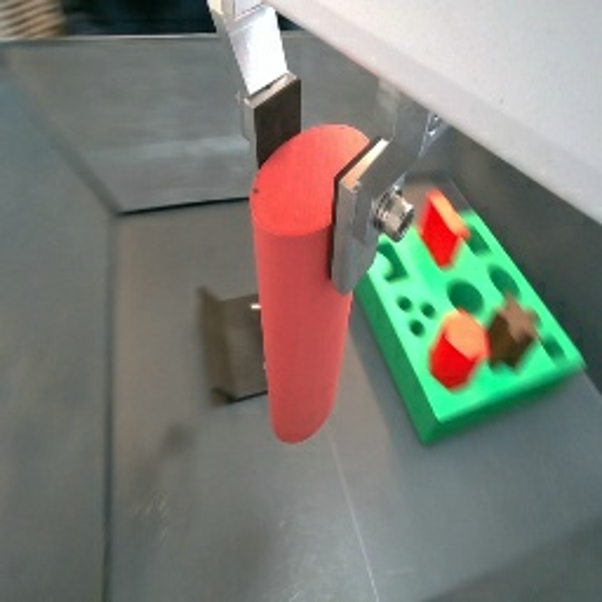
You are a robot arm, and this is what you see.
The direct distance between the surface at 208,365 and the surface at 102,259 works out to 222 mm.
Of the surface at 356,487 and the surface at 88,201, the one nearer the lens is the surface at 356,487.
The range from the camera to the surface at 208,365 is 429 mm.
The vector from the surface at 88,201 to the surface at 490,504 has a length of 626 mm.
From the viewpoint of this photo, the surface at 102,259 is 522 mm away.
